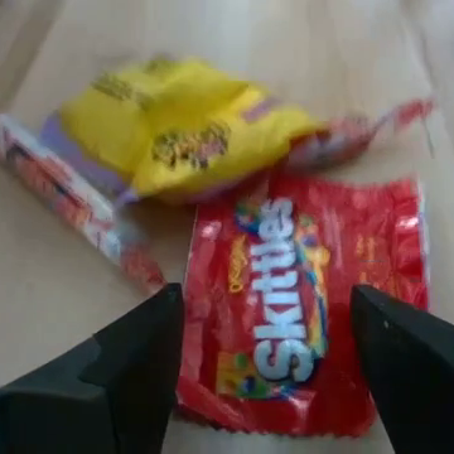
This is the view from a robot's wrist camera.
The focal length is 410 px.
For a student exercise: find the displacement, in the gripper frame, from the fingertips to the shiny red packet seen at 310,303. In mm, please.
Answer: 11 millimetres right, 1 millimetre down, 0 millimetres forward
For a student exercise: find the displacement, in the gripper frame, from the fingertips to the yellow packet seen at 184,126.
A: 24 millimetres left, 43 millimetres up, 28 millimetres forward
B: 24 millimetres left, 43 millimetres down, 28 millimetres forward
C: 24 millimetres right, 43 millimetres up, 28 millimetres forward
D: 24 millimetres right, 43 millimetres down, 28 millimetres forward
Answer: A
